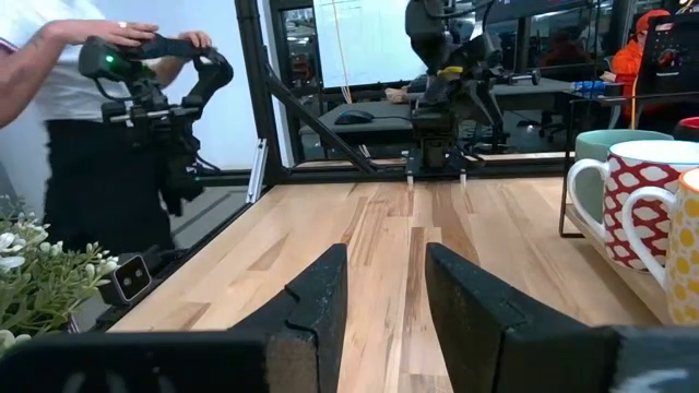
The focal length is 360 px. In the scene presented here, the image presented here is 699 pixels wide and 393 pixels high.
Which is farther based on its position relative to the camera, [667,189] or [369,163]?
[369,163]

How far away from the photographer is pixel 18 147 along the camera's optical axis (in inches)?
106.01

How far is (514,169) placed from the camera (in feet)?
2.367

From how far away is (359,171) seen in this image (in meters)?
0.791

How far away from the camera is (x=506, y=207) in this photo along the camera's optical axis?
58.3 centimetres

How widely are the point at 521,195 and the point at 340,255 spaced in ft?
2.004

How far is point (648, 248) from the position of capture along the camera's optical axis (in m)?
0.298

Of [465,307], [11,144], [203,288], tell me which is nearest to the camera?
[465,307]

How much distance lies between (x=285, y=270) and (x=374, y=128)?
2.146 ft

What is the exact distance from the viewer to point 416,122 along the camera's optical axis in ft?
2.285

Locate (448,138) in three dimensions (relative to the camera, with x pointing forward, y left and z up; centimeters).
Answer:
(71.2, -18.5, 11.9)

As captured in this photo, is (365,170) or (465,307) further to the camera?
(365,170)

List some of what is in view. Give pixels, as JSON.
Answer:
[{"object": "person", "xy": [66, 98]}]

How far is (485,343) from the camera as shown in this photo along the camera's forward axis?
0.220ft

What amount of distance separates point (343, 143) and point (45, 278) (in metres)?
0.607

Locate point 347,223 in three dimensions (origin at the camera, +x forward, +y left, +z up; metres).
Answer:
(0.583, 0.014, -0.043)

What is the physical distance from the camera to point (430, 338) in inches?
12.90

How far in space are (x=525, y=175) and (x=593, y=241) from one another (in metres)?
0.343
